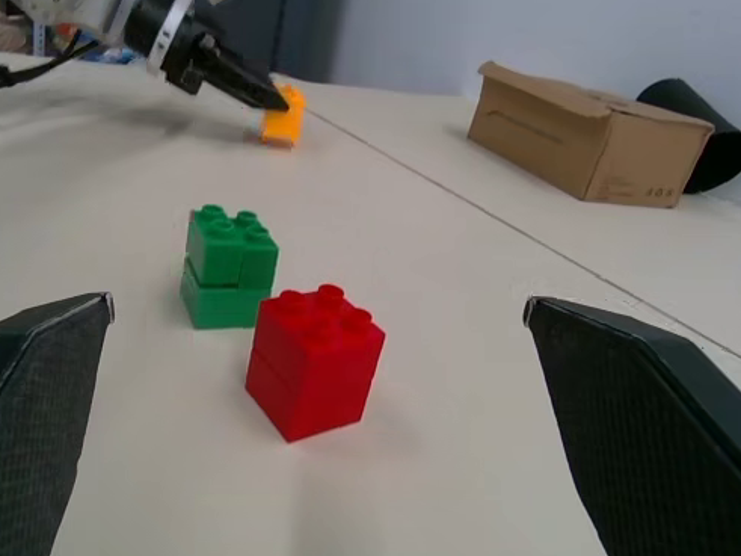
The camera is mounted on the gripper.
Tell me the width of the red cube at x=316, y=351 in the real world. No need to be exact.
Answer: About 4 centimetres across.
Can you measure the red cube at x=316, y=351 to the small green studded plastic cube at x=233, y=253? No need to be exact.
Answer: 7 centimetres
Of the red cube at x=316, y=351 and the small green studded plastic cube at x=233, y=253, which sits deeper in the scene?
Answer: Probably the small green studded plastic cube.
